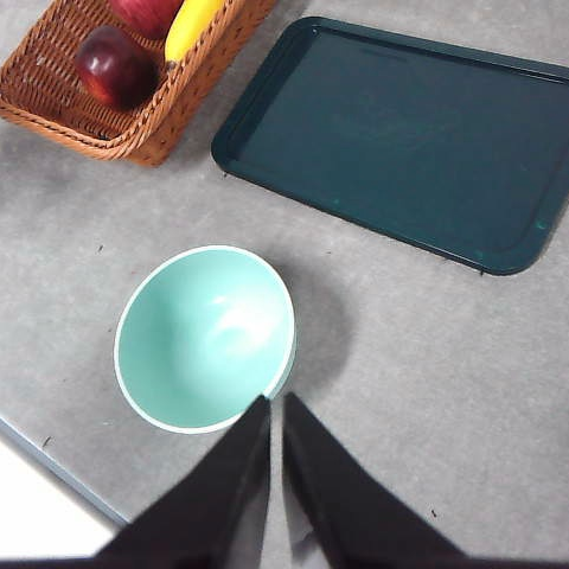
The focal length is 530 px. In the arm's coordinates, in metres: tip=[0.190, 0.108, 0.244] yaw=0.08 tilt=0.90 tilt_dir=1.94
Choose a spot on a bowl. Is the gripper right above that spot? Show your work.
Bowl: at (205, 339)
Where the gripper would land: (400, 502)
Error right in the image ≈ -0.128 m
Error up in the image ≈ 0.112 m
Image right, in the arm's axes = (cos(yaw), sin(yaw)) = (cos(0.08), sin(0.08)) = (0.997, 0.080)
Image up, in the arm's axes = (-sin(yaw), cos(yaw)) = (-0.080, 0.997)
Move = error right · image right + error up · image up = -0.128 · (0.997, 0.080) + 0.112 · (-0.080, 0.997) = (-0.137, 0.101) m
New position = tip + move = (0.190, 0.108) + (-0.137, 0.101) = (0.053, 0.209) m
Length of the move = √((-0.137)² + 0.101²) = 0.170 m
Lined up (within 0.02 m)? 0.170 ≥ 0.02, so no
